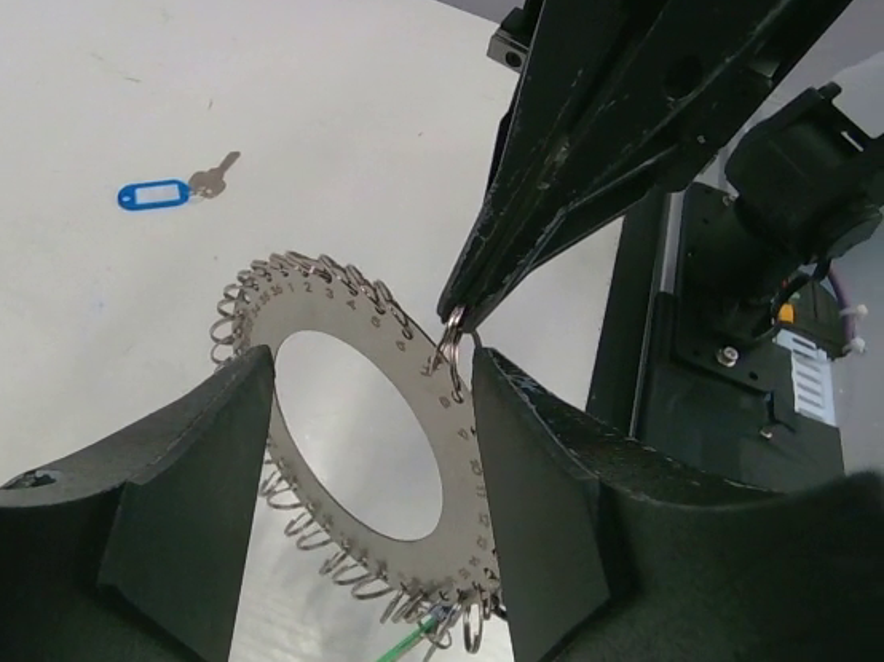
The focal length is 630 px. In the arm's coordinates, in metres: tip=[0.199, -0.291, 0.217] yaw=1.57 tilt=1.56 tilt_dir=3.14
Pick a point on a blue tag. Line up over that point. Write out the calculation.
Blue tag: pixel (153, 193)
Where the gripper would land: (307, 578)
Error right in the image ≈ -0.126 m
Error up in the image ≈ 0.246 m
Image right, in the arm's axes = (cos(yaw), sin(yaw)) = (cos(1.57), sin(1.57)) = (0.001, 1.000)
Image up, in the arm's axes = (-sin(yaw), cos(yaw)) = (-1.000, 0.001)
Move = error right × image right + error up × image up = -0.126 × (0.001, 1.000) + 0.246 × (-1.000, 0.001) = (-0.246, -0.126) m
New position = tip + move = (0.199, -0.291) + (-0.246, -0.126) = (-0.047, -0.417) m
Length of the move = √((-0.246)² + (-0.126)²) = 0.276 m
Lined up to begin with (within 0.02 m)? 0.276 ≥ 0.02, so no
